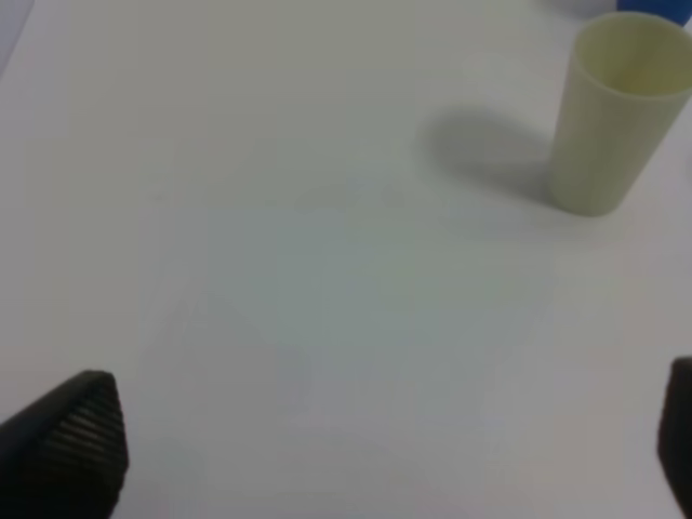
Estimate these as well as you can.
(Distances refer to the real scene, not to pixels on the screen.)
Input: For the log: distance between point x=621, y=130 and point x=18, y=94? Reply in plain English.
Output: I'd say 426 millimetres.
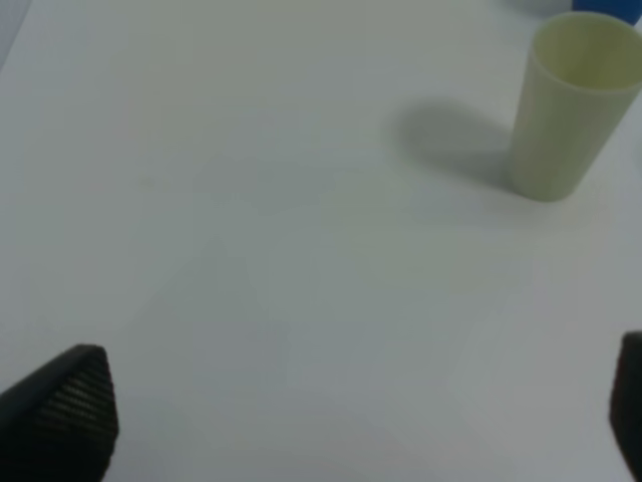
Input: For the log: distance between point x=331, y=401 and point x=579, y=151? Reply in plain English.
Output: I'd say 206 millimetres.
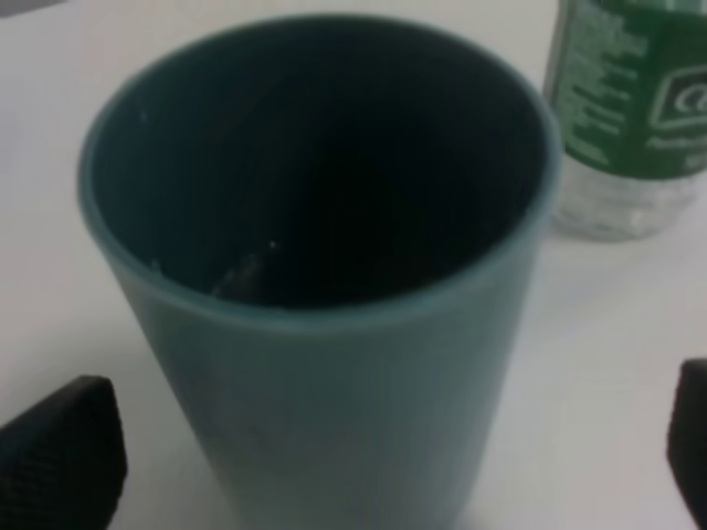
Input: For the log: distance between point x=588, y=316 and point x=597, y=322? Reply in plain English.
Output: I'd say 3 millimetres.
